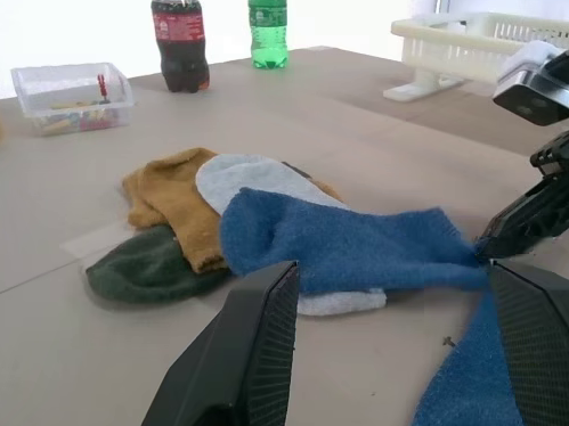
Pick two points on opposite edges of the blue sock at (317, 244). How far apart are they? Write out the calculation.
Real span ≈ 16.0 cm
Edge pixels: (220, 234), (479, 262)
Span in pixels = √((479 − 220)² + (262 − 234)²) = 261 px
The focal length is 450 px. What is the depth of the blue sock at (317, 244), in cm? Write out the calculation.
Distance = focal length × real span ÷ span in pixels = 450 × 16.0 ÷ 261 = 27.6 cm
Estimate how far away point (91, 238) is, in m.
0.307
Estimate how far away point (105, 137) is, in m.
0.470
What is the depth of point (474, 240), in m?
0.317
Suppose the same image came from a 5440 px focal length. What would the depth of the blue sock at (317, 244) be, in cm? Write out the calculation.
Distance = focal length × real span ÷ span in pixels = 5440 × 16.0 ÷ 261 = 333.5 cm
